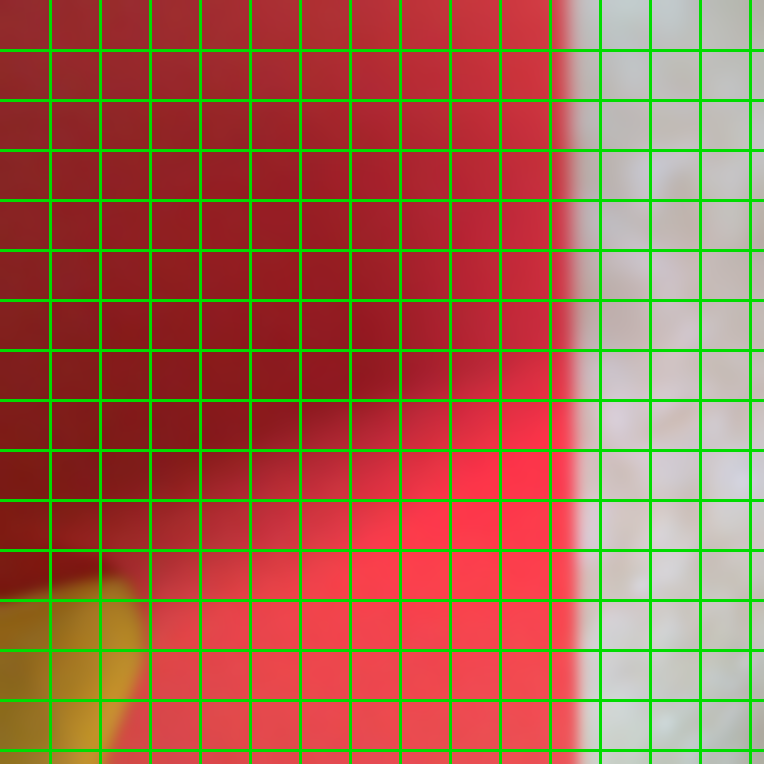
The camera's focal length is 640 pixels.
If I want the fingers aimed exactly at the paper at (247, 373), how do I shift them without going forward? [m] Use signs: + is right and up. -0.032, +0.029
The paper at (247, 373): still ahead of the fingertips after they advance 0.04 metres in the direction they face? no
